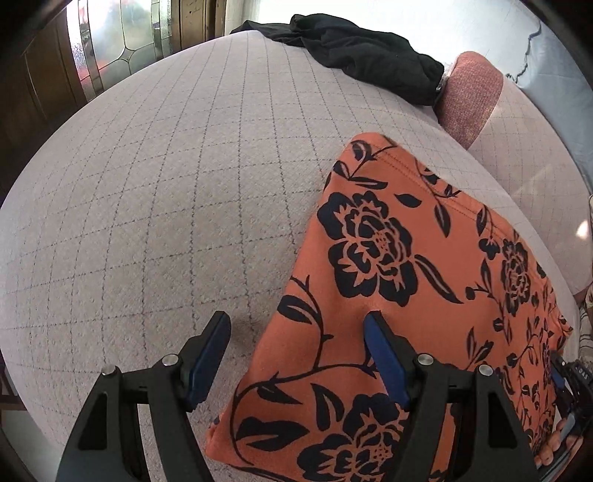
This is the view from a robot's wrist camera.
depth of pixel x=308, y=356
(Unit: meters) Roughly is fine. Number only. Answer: 0.10
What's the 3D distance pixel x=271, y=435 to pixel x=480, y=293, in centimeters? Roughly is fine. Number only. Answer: 17
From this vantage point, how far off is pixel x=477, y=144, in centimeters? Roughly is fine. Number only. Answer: 31
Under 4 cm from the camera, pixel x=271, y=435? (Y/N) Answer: N
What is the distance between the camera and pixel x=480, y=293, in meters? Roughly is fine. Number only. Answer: 0.13
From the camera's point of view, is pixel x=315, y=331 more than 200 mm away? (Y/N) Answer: N
